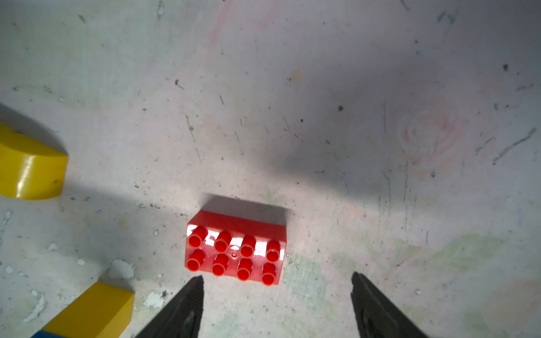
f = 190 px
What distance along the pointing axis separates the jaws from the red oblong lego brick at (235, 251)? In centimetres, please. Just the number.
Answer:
2.6
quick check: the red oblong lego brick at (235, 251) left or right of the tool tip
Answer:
left
